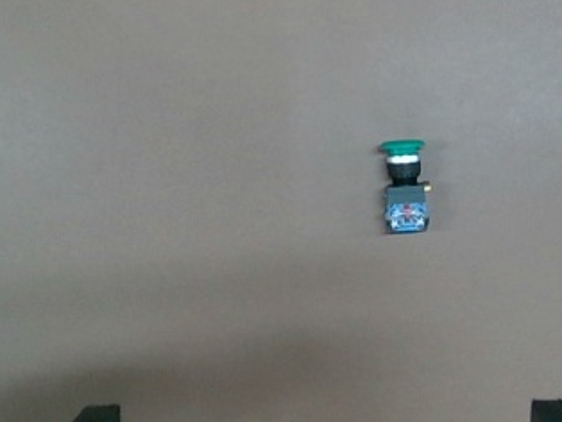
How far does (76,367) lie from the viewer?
672mm

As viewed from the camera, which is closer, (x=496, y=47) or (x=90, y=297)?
(x=496, y=47)

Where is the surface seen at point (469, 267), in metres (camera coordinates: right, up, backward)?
(0.166, -0.050, -0.599)

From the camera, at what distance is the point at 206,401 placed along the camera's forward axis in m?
0.653

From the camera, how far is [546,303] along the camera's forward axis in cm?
59.0

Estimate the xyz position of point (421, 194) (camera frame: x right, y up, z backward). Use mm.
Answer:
(119, 14, -576)

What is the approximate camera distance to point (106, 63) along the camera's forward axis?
64.2cm

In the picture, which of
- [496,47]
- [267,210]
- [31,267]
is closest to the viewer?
[496,47]

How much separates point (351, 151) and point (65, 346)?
0.318 meters

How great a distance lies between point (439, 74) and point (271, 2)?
0.532ft

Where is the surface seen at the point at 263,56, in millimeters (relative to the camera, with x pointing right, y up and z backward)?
(-14, 138, -615)

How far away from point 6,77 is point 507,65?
0.452 metres

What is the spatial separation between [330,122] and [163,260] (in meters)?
0.195

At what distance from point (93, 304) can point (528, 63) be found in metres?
0.447

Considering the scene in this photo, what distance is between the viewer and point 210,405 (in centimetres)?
65.3

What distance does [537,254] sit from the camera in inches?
23.13

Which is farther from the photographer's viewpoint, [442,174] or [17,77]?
[17,77]

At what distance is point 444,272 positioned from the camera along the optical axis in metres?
0.604

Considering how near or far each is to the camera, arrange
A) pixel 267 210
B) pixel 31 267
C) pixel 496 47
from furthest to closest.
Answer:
pixel 31 267 > pixel 267 210 > pixel 496 47

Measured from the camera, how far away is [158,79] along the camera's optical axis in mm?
634

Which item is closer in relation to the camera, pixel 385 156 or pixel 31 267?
pixel 385 156

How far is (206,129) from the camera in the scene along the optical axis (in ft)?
2.069

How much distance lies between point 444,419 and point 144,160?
13.99 inches
